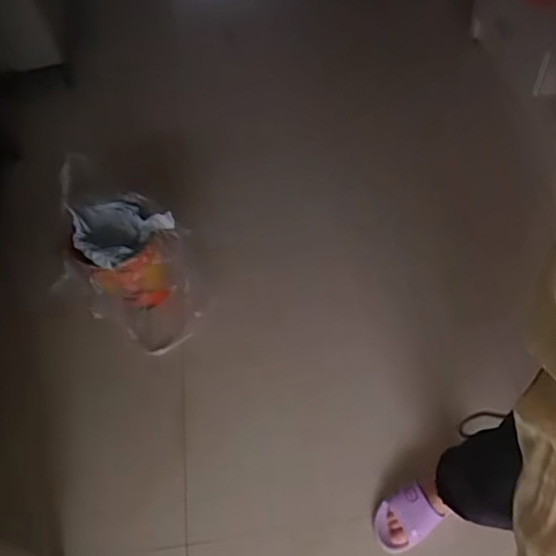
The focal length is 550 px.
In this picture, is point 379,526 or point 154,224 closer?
point 379,526

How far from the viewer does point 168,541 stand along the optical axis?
1.157 metres

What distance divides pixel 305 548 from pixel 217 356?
52.9 cm

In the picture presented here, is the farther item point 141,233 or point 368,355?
point 368,355

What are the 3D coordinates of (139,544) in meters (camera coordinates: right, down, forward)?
(-0.288, 0.557, 1.148)

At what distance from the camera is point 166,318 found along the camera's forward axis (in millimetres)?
1466

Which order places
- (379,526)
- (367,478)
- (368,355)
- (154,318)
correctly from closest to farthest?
(379,526) → (367,478) → (154,318) → (368,355)

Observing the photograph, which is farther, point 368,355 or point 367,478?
point 368,355

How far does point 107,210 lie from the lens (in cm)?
142.3

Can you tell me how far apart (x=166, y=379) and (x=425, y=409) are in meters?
0.938

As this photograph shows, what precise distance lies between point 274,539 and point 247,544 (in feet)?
0.184

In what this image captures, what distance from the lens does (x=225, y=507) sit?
120.6cm

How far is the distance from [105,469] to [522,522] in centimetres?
113.7

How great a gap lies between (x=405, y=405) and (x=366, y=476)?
591mm

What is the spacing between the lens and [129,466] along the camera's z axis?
126.6cm

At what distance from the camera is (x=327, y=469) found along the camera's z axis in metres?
1.270

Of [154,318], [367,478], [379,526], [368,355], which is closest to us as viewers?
[379,526]

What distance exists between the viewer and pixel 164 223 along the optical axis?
1.378 metres

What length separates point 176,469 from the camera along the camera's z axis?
50.45 inches

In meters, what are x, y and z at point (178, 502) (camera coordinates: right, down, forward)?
(-0.221, 0.501, 1.226)

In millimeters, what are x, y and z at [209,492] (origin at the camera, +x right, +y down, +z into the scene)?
(-156, 492, 1258)

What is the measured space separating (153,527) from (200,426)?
0.265 meters

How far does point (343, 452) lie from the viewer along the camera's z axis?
1.324 meters
